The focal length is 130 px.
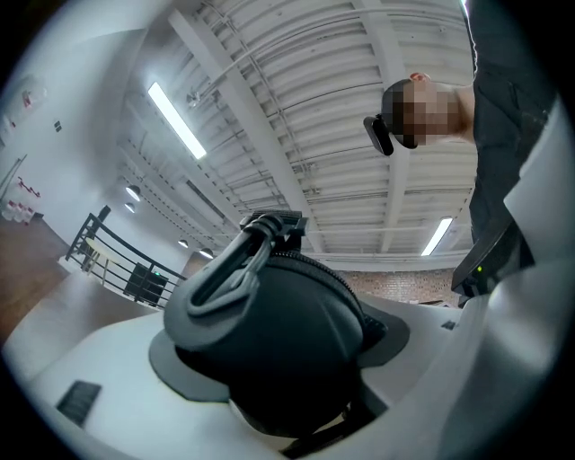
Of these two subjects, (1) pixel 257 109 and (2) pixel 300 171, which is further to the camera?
(2) pixel 300 171

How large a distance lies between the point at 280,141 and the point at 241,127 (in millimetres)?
581

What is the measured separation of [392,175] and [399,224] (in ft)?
4.269

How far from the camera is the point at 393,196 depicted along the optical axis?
5.032 ft

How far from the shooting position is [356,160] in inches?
61.52

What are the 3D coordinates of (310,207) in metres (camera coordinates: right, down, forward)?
(0.455, -0.414, 2.558)

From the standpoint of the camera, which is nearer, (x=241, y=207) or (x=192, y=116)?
(x=192, y=116)

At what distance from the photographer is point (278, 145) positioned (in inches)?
62.97

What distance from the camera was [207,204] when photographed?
9.288 feet

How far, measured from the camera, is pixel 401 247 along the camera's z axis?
2656mm

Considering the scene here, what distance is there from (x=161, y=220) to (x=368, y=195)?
7034mm

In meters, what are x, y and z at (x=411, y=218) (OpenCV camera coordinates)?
(2.340, -0.183, 1.999)

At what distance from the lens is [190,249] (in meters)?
5.585

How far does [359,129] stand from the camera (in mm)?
1238

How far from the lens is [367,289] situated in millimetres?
2751

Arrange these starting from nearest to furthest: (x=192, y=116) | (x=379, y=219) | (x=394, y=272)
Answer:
(x=192, y=116), (x=379, y=219), (x=394, y=272)

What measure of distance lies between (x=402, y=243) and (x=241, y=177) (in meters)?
3.716

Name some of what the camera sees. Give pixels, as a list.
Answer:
- case (270, 333)
